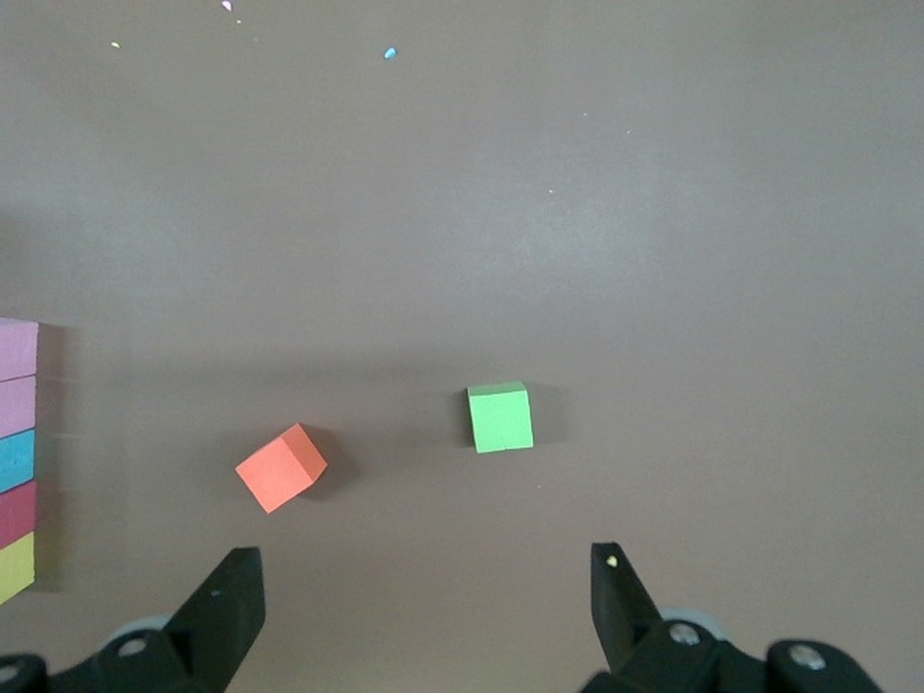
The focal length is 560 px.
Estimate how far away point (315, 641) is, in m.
0.658
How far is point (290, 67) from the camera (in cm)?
58.2
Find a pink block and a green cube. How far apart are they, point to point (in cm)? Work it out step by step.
Pink block: at (18, 393), depth: about 59.8 cm
Green cube: at (501, 425), depth: about 56.4 cm
Difference across the image: about 52.1 cm
Depth difference = 59.8 - 56.4 = 3.4 cm
Straight-line distance = sqrt(difference across the image^2 + depth difference^2) = sqrt(52.1^2 + 3.4^2) = 52.2 cm
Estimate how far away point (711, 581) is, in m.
0.644
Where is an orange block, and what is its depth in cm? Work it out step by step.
Position in the image: (286, 465)
Edge pixels: (252, 491), (314, 446)
Size in the image = sqrt((314 - 252)^2 + (491 - 446)^2) = 77 px
Actual size: about 7.8 cm
Distance from the camera = focal length * actual size / size in the image = 560 * 7.8 / 77 = 56.7 cm
